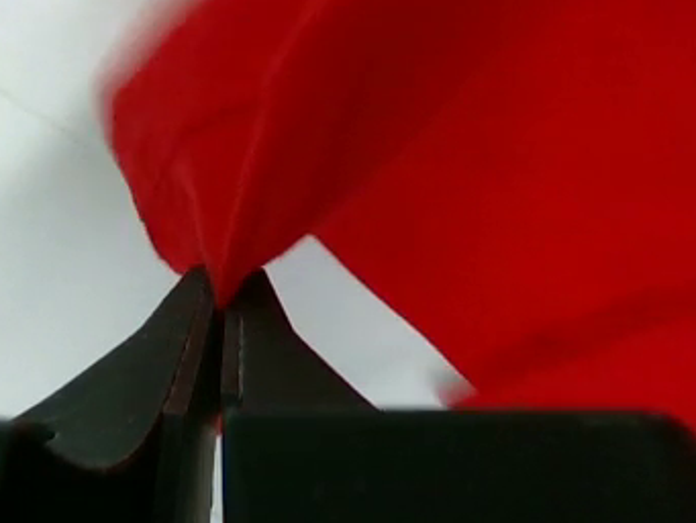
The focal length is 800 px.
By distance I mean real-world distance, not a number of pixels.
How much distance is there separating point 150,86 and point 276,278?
6.6 cm

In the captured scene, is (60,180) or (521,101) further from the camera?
(60,180)

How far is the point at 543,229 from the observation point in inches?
8.03

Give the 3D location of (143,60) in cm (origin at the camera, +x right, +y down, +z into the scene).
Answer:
(-5.1, -5.1, 19.4)

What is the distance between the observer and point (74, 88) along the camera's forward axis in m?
0.205

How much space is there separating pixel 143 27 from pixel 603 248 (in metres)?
0.126

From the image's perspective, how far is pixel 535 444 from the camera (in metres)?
0.035

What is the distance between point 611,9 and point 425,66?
4.1 cm

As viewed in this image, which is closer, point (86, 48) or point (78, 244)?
point (86, 48)

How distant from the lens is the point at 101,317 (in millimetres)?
255

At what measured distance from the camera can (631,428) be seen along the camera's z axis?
1.47 inches

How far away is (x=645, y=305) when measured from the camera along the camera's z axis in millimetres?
212

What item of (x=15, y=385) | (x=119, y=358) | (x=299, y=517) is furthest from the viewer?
(x=15, y=385)

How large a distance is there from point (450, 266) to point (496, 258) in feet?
0.040

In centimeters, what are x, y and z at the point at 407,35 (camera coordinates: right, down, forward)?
(1.3, -5.1, 17.8)

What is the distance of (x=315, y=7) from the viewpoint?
17.5 cm

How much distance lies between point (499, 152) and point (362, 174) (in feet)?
0.110

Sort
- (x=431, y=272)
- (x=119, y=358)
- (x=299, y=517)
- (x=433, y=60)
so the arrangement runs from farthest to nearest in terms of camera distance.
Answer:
(x=431, y=272) > (x=433, y=60) > (x=119, y=358) > (x=299, y=517)

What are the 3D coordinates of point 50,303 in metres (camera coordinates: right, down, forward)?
(-0.099, 0.014, 0.256)

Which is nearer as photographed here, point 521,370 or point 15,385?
point 521,370

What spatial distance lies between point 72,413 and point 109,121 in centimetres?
14.4

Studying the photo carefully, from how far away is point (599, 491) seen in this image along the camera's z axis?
3.4 cm

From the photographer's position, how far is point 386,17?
174 millimetres
